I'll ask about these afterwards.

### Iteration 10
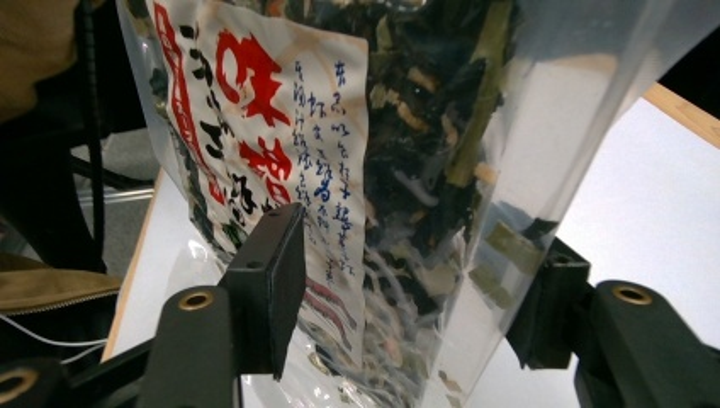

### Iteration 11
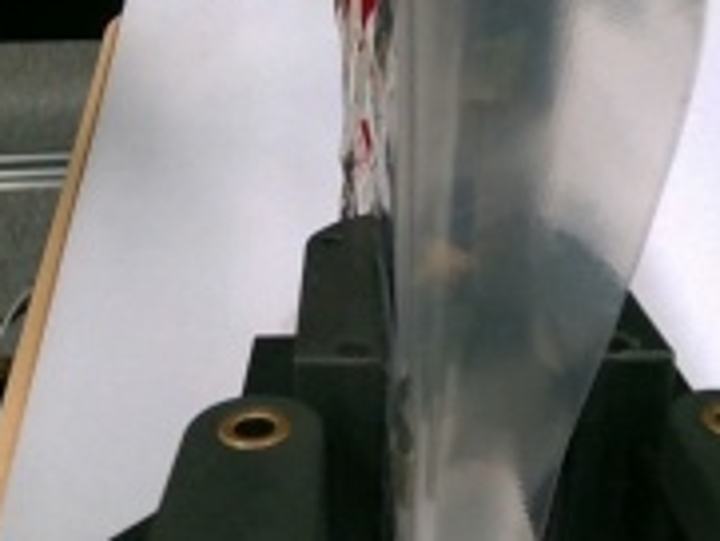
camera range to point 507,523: 76 millimetres
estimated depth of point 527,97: 57 millimetres
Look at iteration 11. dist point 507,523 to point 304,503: 23 millimetres
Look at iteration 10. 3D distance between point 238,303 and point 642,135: 417 millimetres
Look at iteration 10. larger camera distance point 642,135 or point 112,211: point 112,211
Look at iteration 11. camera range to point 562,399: 71 millimetres
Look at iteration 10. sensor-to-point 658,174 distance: 313 millimetres
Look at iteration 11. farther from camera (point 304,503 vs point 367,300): point 367,300
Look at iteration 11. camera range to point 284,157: 386 millimetres
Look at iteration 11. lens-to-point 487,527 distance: 76 millimetres
